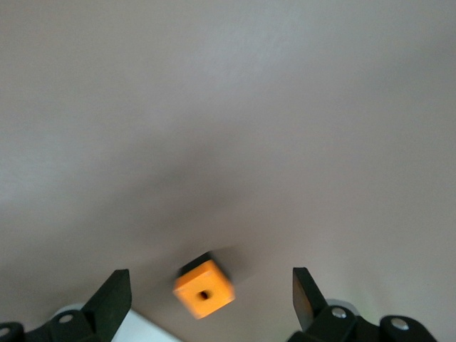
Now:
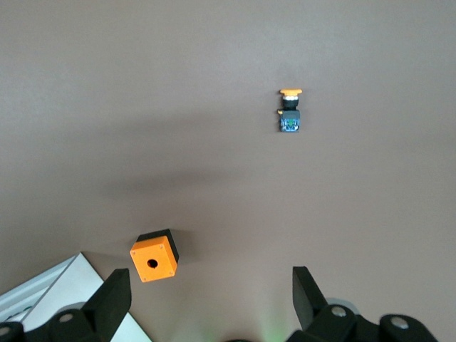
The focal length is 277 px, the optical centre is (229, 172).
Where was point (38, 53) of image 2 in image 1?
[6, 113]
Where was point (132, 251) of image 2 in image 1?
[177, 290]
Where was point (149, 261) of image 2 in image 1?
[200, 294]
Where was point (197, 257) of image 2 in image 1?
[250, 270]
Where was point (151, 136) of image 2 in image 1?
[155, 158]
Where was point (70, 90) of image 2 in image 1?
[52, 141]
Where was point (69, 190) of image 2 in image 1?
[91, 247]
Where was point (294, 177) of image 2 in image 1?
[326, 147]
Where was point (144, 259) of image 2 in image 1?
[193, 294]
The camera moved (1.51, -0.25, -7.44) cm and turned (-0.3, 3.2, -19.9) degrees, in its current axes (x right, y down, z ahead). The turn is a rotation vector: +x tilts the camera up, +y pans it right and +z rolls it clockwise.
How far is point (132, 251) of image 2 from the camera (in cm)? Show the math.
Match in image 1: (177, 290)
Lens distortion: small
Corrected for the turn = (177, 290) rotated by (0.3, -3.2, 19.9) degrees = (124, 262)
Parallax in y = 262 − 251 = 11 px
Pixels from centre = 262 − 172 = 90 px
Depth = (focal length × move down − pixels from centre × move ahead) ÷ parallax = (277 × (-0.25) − 90 × (-7.44)) ÷ 11 = (-69.25 − (-669.6)) ÷ 11 = 600.35 ÷ 11 = 54.6 cm
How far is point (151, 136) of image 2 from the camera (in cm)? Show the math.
Match in image 1: (155, 158)
Lens distortion: small
Corrected for the turn = (155, 158) rotated by (0.3, -3.2, 19.9) degrees = (148, 129)
Parallax in y = 129 − 136 = -7 px, too small to triangulate
Depth by eye ≈ 54.1 cm
